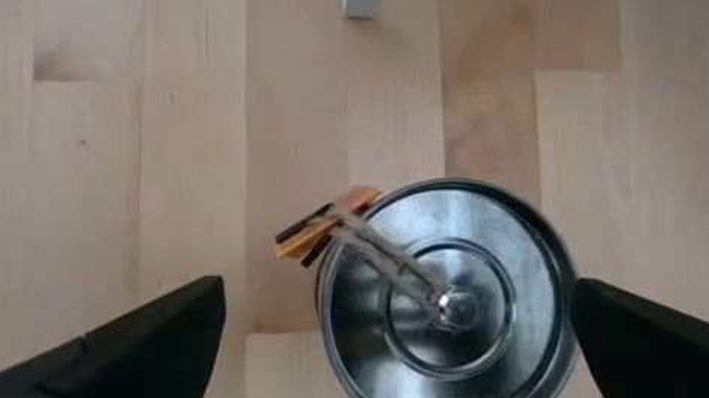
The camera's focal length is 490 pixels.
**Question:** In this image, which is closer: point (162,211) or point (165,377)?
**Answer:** point (165,377)

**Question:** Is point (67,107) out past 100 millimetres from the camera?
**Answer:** Yes

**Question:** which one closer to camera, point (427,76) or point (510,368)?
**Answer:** point (510,368)

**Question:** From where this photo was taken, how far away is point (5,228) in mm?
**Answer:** 210

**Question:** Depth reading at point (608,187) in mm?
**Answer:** 238

